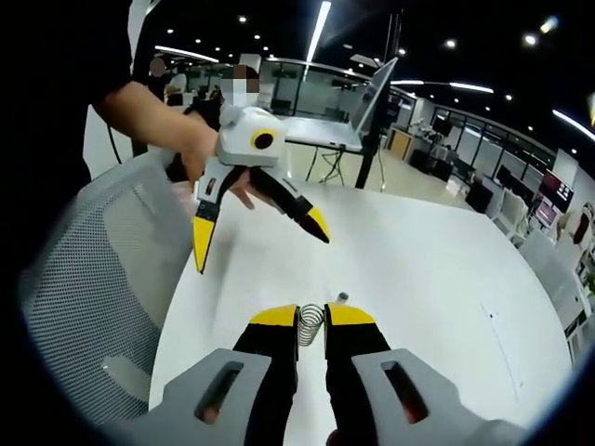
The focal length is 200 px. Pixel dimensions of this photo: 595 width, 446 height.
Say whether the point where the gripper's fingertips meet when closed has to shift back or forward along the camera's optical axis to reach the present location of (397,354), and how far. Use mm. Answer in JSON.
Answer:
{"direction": "back", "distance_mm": 73}

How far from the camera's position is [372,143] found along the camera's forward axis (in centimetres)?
60.0

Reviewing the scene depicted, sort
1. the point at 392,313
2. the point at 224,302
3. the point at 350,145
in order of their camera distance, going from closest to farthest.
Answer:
the point at 224,302
the point at 392,313
the point at 350,145

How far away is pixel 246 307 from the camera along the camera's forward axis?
23.4 cm

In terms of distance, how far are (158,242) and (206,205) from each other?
0.481ft

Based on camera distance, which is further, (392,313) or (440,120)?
(440,120)

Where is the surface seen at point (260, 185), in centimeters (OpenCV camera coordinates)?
(-5.8, -4.5, 25.2)

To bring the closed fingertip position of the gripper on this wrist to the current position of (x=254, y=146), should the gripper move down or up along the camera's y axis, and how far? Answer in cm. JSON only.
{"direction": "up", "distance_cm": 14.3}

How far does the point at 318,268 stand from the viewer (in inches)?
12.40

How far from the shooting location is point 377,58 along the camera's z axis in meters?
3.387

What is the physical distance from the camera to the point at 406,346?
20.9 centimetres

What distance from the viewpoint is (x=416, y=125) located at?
4338 mm

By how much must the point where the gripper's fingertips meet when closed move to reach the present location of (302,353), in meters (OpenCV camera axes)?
(-0.007, 0.097, 0.068)

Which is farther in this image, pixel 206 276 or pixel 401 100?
pixel 401 100

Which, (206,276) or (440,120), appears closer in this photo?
(206,276)

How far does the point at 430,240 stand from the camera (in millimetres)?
447

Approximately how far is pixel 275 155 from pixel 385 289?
0.268 meters

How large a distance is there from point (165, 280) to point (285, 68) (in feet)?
19.175

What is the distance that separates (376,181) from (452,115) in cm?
405.9

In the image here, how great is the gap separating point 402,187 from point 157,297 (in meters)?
3.347

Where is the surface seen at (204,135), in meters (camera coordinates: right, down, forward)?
(-0.145, -0.122, 0.239)

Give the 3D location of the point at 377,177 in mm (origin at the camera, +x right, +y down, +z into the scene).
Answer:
(1222, -693, 3078)

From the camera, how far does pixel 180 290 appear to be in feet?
0.741

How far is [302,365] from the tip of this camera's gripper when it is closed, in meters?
0.120

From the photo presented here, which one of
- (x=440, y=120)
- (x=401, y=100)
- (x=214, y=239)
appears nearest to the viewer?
(x=214, y=239)

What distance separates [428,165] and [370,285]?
5.081 metres

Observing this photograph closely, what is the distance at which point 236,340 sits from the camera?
0.192m
